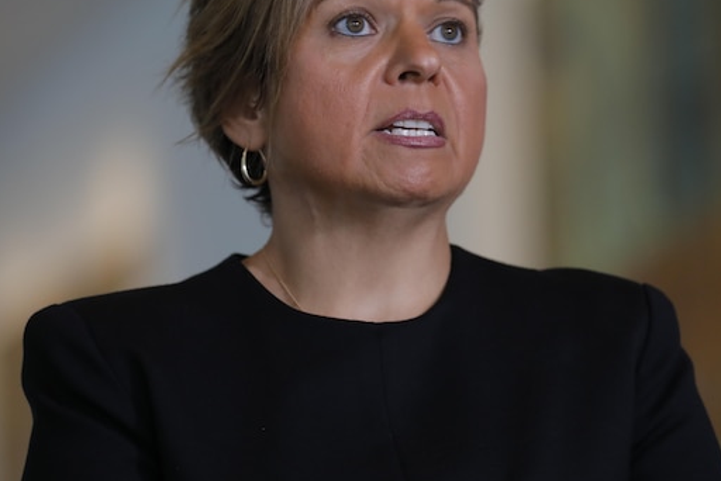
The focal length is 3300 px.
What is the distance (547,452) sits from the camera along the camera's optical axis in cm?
395

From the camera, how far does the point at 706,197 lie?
12.2 m

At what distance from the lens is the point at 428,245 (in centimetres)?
433

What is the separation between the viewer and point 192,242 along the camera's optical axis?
20.7 m

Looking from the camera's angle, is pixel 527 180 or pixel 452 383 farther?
pixel 527 180

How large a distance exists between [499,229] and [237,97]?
33.8 feet

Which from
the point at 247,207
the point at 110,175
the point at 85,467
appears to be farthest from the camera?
the point at 110,175

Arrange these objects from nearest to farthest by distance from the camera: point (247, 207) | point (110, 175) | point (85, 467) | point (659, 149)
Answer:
point (85, 467) < point (659, 149) < point (247, 207) < point (110, 175)

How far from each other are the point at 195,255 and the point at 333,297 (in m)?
16.4

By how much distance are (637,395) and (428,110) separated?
449mm

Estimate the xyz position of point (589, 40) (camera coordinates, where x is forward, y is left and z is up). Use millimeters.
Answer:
(13589, -945, 828)

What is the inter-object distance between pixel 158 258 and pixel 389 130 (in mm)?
17316

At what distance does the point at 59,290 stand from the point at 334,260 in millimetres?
20263

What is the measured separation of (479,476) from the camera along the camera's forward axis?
3911mm

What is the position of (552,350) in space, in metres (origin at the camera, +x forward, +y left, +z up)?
(4.19, -0.24, -0.14)

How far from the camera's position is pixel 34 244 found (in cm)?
2509

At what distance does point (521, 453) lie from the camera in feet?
13.0

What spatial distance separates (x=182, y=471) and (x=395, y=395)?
330mm

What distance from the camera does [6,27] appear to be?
76.7 feet

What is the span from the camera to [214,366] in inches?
162

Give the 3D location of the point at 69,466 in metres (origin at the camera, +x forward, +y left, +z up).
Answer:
(3.91, 0.34, -0.27)

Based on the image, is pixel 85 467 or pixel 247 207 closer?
pixel 85 467

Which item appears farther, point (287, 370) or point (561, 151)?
point (561, 151)
